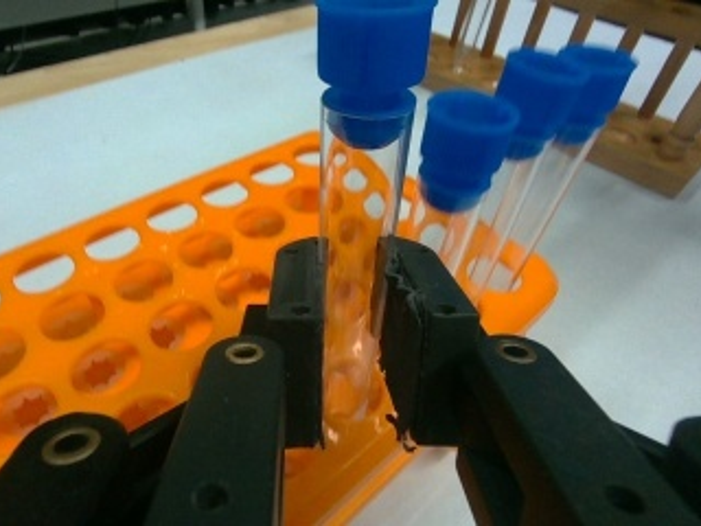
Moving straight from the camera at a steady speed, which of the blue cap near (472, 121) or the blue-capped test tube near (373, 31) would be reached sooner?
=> The blue-capped test tube
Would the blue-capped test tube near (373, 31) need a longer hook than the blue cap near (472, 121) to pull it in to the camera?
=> No
